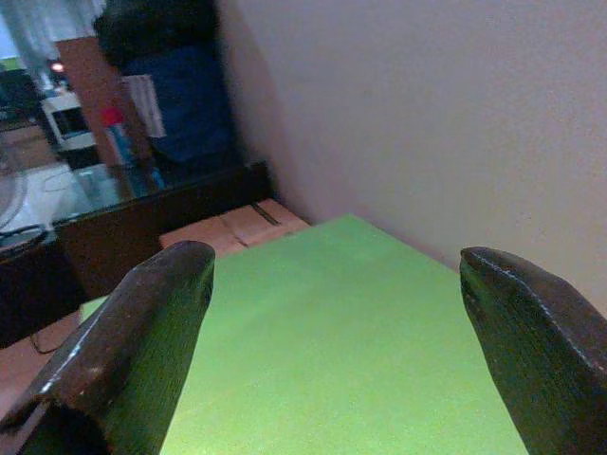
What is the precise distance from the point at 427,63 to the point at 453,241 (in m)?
0.214

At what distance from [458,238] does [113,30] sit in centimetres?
91.3

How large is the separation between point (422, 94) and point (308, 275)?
0.884 ft

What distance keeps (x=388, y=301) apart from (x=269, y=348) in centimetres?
15.1

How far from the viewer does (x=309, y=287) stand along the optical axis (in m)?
0.500

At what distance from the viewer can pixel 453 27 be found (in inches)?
14.92

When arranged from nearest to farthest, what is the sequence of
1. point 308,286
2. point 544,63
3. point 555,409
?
point 555,409
point 544,63
point 308,286

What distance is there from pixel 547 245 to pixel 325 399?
25.9cm

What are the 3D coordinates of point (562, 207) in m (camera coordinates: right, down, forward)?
(0.231, -0.020, 0.345)

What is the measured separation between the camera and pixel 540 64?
32.0cm

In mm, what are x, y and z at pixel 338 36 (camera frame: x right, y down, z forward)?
(44, -277, 548)

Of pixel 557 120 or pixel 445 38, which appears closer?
pixel 557 120

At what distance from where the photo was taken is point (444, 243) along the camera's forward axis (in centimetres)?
50.3

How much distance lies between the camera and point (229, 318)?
460 millimetres

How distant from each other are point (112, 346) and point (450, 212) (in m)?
0.464

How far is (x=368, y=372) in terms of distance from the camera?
0.373m

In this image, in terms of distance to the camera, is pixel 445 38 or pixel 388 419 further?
pixel 445 38

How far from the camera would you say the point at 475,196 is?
429 millimetres

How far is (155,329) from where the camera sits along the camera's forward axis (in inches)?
2.58

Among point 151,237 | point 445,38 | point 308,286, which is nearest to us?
point 445,38

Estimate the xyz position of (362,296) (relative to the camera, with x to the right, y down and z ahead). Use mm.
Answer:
(69, 83, 477)

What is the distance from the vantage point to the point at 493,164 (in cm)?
39.4

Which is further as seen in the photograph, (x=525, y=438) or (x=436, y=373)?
(x=436, y=373)
